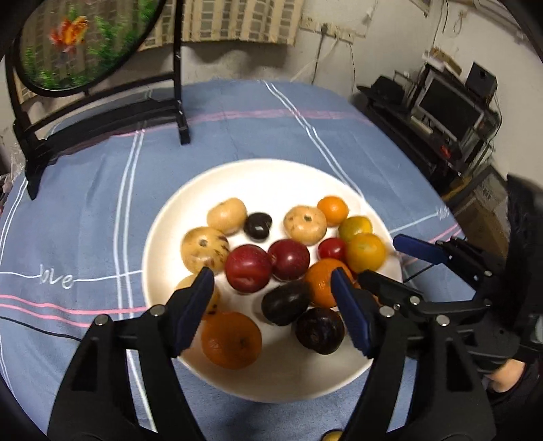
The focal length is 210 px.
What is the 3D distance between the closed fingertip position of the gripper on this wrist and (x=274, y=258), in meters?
0.045

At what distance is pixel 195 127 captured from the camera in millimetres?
333

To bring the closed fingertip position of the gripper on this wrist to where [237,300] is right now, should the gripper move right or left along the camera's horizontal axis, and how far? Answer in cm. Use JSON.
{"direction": "left", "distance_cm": 3.1}

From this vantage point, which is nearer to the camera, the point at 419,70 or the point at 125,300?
the point at 125,300

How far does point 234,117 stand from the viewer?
1.163 feet

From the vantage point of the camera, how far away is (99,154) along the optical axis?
25.8 centimetres

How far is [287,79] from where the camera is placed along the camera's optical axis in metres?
0.916

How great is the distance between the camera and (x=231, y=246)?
20.7cm

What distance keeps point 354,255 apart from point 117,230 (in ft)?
0.825

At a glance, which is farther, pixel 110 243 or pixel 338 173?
pixel 338 173

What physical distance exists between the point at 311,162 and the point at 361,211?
4.49 inches

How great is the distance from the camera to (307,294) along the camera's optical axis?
144mm

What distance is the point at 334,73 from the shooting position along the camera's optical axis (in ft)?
3.079

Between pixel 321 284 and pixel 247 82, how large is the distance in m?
0.512

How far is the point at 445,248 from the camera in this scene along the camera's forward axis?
0.458 feet

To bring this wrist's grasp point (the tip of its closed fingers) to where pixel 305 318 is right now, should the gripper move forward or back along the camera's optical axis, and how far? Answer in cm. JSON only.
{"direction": "forward", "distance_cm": 2.0}

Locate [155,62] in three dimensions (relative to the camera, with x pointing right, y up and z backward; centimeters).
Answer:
(-50.8, 67.2, -62.6)

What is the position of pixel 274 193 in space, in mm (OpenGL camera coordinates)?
(4, 26, -249)

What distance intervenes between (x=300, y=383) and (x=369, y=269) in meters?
0.112

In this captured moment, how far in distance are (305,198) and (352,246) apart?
10.2cm

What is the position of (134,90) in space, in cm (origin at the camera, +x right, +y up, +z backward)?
(-63.3, 57.8, -68.0)

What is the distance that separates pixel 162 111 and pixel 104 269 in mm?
276

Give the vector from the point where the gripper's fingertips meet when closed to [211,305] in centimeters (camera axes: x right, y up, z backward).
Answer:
(-4.6, -3.4, -1.6)

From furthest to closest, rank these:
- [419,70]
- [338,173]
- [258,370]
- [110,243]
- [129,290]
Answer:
[419,70] > [338,173] > [110,243] > [129,290] > [258,370]

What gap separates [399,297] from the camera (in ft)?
0.353

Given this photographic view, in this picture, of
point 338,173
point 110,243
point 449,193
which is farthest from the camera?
point 449,193

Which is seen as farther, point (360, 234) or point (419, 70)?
point (419, 70)
